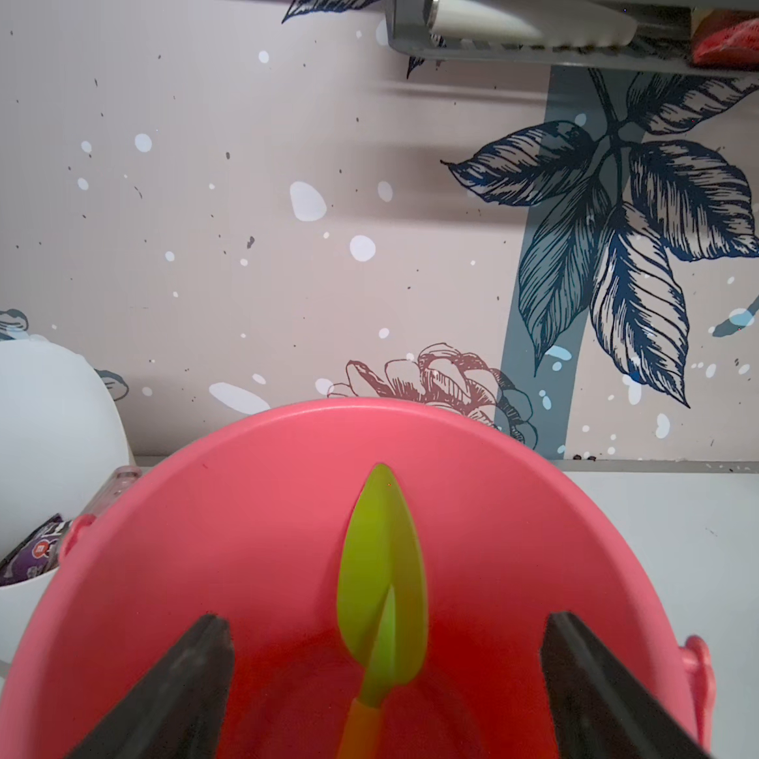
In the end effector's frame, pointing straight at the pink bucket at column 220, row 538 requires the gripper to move down.
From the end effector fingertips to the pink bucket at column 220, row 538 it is 5.9 in.
